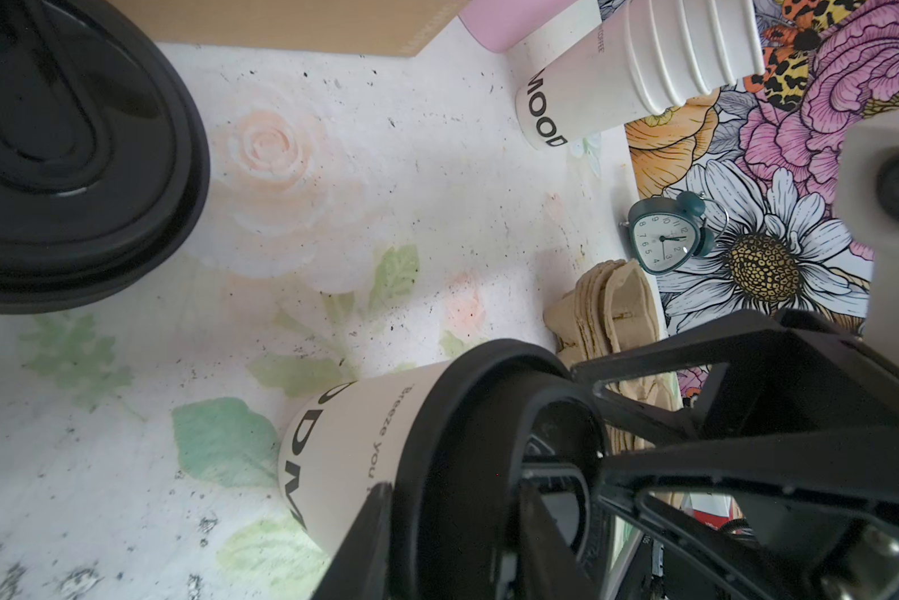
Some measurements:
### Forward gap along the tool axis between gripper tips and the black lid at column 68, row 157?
~4.3 cm.

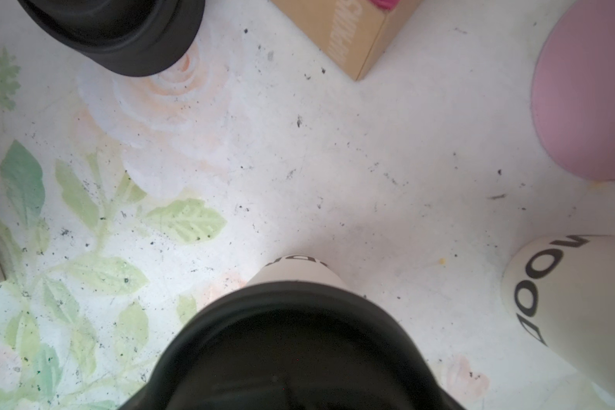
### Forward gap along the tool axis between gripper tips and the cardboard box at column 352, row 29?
~8.3 cm.

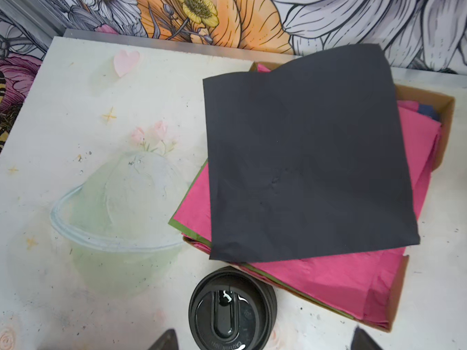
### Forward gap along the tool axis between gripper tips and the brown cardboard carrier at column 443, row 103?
~17.5 cm.

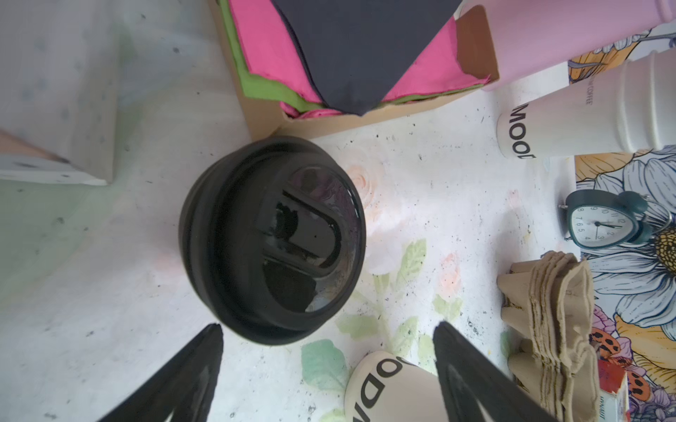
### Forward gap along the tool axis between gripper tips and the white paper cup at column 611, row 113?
~17.5 cm.

